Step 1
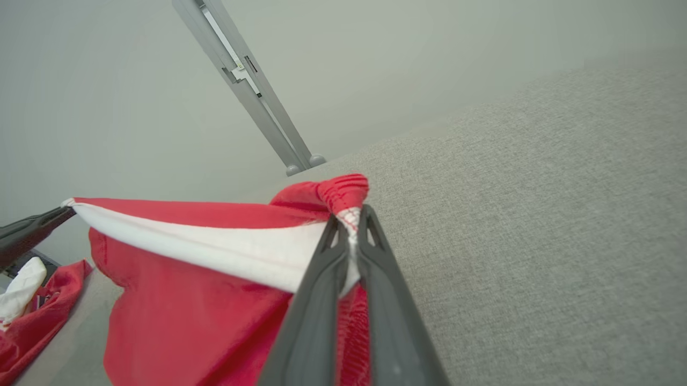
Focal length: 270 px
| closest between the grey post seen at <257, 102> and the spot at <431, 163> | the spot at <431, 163> |
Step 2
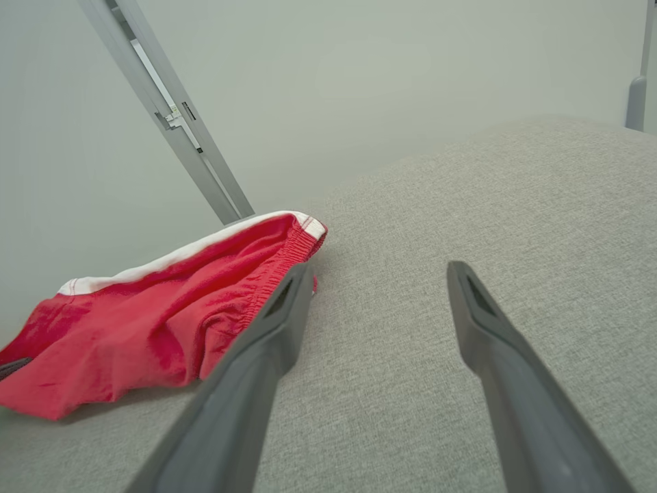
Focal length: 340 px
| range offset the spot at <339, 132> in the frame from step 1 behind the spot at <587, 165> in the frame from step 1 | 44.7cm |
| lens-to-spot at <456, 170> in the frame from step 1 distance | 23.1cm |
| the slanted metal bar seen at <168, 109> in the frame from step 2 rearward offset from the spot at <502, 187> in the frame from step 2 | 36.6cm |
